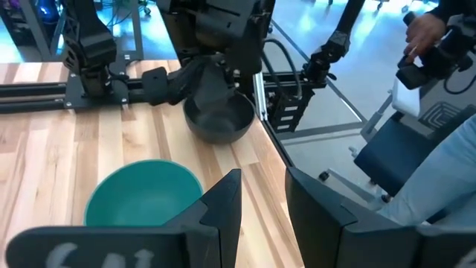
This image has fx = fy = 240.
In this camera frame, the fingers aim at the teal bowl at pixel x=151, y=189 once they move down.
In the left-right direction, the teal bowl is displaced from the claw by 15.6cm to the left.
The forward offset of the teal bowl from the gripper's fingertips along the gripper's axis is 24.2cm.
